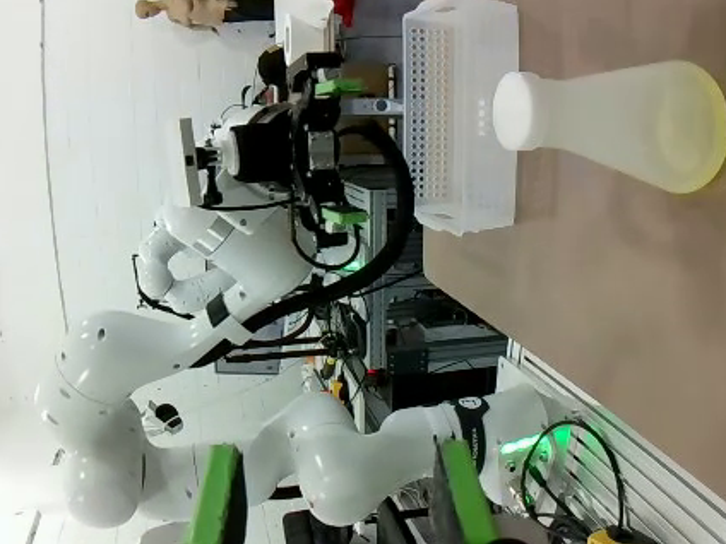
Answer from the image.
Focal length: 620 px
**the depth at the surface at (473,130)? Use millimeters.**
690 mm

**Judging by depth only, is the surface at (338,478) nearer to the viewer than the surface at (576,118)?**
no

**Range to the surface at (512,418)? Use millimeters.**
895 mm

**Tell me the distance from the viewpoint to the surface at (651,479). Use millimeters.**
675 mm

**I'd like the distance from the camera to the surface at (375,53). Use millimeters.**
3731 mm

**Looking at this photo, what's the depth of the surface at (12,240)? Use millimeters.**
4038 mm

